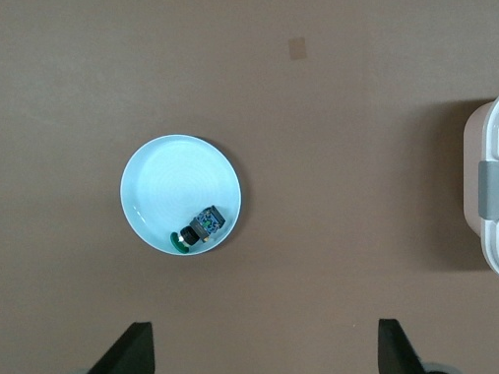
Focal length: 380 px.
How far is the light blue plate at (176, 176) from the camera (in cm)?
60.3
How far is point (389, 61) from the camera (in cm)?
53.9
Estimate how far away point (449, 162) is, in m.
0.556
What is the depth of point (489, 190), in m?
0.407
